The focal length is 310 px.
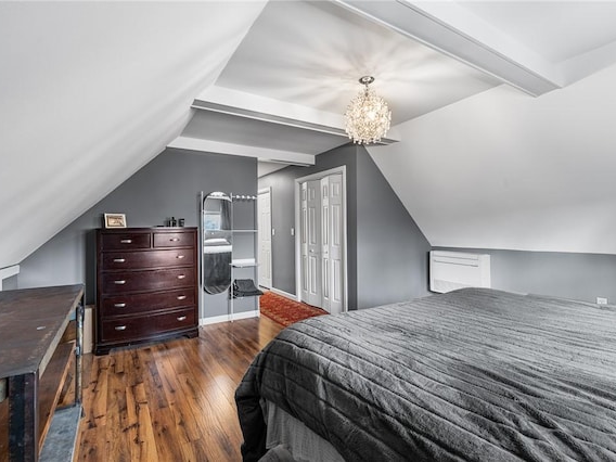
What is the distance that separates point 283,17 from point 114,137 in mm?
1176

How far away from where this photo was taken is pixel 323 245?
4848 millimetres

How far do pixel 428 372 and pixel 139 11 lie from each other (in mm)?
1463

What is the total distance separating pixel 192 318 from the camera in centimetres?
354

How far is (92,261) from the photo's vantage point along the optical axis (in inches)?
135

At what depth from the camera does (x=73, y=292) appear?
1.60 meters

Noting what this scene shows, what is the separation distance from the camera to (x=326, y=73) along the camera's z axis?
8.06ft

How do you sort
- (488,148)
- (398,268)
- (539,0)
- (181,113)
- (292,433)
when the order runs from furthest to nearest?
(398,268) > (488,148) > (181,113) > (539,0) > (292,433)

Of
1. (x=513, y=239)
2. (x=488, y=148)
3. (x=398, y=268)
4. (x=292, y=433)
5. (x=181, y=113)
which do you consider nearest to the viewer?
(x=292, y=433)

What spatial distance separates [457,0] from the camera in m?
1.69

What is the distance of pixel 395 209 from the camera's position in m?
4.56

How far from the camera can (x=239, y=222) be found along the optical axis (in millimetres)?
4420

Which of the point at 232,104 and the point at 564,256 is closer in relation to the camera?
the point at 232,104

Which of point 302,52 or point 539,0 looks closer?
point 539,0

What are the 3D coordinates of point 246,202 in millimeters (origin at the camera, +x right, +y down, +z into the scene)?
(-884, -411, 4451)

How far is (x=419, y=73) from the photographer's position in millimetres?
2484

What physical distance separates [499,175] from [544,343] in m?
2.33

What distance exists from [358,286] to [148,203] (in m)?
2.86

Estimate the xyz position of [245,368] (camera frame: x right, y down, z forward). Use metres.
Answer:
(-0.57, 1.26, 2.84)

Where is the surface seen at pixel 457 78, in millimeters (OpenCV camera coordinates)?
(1197, -1228, 2567)

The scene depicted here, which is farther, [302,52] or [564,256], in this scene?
[564,256]

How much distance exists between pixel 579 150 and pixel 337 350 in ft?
9.04

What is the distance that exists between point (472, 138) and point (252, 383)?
118 inches
